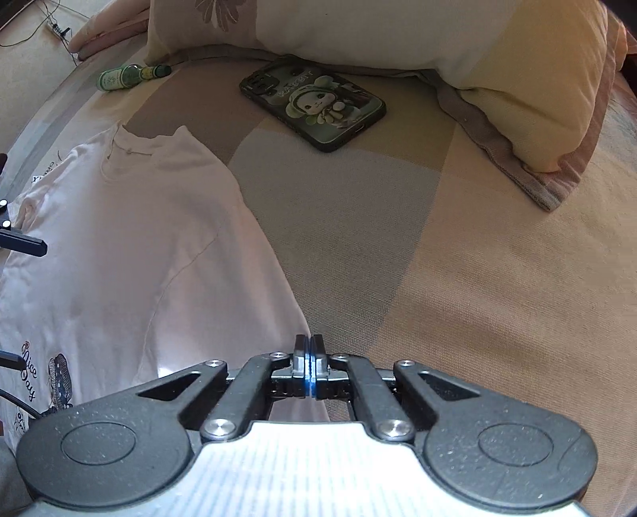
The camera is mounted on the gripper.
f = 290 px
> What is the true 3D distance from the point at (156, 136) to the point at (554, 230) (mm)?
About 395 mm.
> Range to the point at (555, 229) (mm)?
Roughly 152 mm.
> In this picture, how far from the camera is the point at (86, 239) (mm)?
It's about 262 mm away.
